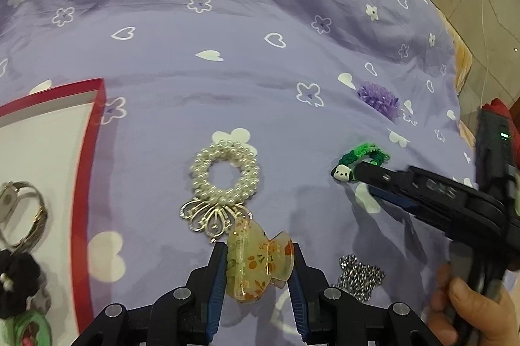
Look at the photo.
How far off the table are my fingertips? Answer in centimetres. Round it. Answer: 4
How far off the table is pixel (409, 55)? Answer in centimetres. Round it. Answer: 7
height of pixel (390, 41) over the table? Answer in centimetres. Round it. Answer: 8
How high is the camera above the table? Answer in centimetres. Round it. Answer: 16
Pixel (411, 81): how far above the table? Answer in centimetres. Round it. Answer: 2
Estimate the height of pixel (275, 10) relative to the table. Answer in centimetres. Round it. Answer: 5
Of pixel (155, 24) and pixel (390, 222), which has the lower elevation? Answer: pixel (390, 222)
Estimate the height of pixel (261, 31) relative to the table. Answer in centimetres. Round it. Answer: 2
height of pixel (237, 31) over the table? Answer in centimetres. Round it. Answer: 2
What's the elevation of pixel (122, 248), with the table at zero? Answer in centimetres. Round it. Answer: 0
